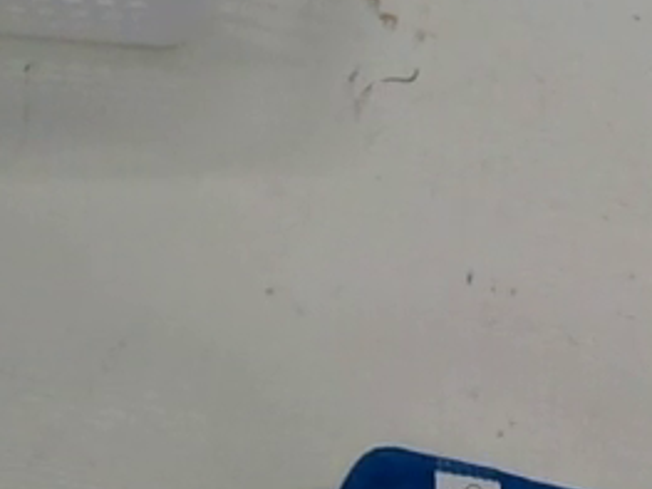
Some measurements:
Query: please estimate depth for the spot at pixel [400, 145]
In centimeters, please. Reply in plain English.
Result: Measured from the camera, the spot at pixel [400, 145] is 40.1 centimeters away.
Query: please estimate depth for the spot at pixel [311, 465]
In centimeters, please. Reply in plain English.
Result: Measured from the camera, the spot at pixel [311, 465] is 34.6 centimeters away.
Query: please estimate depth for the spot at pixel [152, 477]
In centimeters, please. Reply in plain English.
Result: Measured from the camera, the spot at pixel [152, 477] is 34.1 centimeters away.
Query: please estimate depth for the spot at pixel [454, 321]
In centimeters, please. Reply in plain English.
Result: Measured from the camera, the spot at pixel [454, 321] is 37.4 centimeters away.
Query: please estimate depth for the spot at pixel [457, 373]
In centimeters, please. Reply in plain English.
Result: Measured from the camera, the spot at pixel [457, 373] is 36.5 centimeters away.
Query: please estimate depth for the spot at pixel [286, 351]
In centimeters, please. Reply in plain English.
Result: Measured from the camera, the spot at pixel [286, 351] is 36.3 centimeters away.
